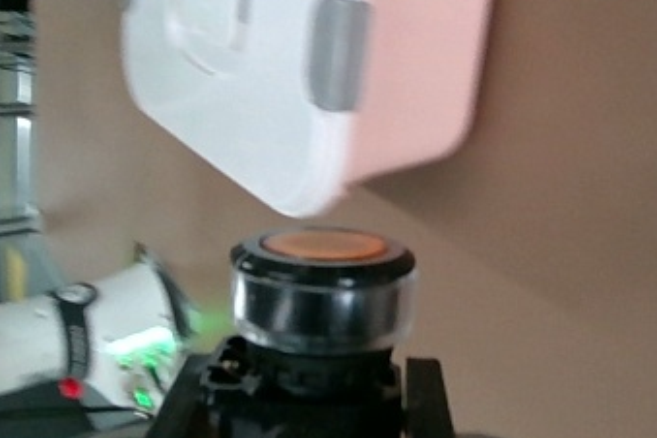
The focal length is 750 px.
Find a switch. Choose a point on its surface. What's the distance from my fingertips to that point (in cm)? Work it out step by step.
Where the fingertips would meet: pixel (317, 402), depth ≈ 16.4 cm
Switch: pixel (318, 311), depth ≈ 12.6 cm
Forward = object depth - fingertip depth = 12.6 - 16.4 = -3.8 cm
Right of the fingertips ≈ 0.3 cm
Down from the fingertips ≈ -2.9 cm
Straight-line distance = √(forward² + right² + down²) = √((-3.8)² + 0.3² + (-2.9)²) = 4.8 cm
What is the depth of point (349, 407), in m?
0.127
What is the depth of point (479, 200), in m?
0.556
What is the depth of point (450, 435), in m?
0.126
